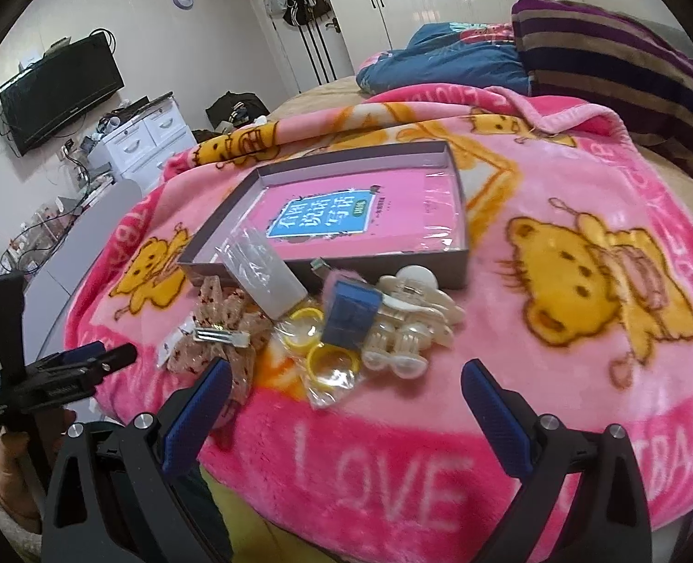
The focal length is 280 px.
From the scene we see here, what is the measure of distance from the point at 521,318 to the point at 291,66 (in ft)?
11.967

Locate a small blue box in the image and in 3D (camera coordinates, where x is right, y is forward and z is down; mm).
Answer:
[351, 311], at (3, 179, 19)

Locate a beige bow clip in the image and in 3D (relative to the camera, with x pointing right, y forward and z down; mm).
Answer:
(224, 330), at (-93, 200, 37)

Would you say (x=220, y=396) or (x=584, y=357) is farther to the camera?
(x=584, y=357)

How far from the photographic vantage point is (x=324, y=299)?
0.213 m

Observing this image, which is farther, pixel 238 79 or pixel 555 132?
pixel 238 79

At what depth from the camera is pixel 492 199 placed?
0.934 ft

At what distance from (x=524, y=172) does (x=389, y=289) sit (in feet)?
0.889

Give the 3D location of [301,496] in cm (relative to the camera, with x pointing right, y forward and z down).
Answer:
(-3.1, 15.2, 14.8)

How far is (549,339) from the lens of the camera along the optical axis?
16.0 centimetres

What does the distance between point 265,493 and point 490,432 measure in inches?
6.56

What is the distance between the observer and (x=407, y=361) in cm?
16.7

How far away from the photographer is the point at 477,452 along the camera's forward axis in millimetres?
132

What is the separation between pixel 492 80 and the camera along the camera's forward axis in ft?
1.469

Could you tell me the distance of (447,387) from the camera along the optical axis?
167 mm

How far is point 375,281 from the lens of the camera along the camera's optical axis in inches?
9.04

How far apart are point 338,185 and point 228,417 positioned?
0.320m

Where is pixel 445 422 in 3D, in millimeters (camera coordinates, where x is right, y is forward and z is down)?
(62, 152, 87)

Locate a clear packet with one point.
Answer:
(263, 275)

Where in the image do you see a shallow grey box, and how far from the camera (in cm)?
(459, 266), 20.1 cm

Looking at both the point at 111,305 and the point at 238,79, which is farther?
the point at 238,79
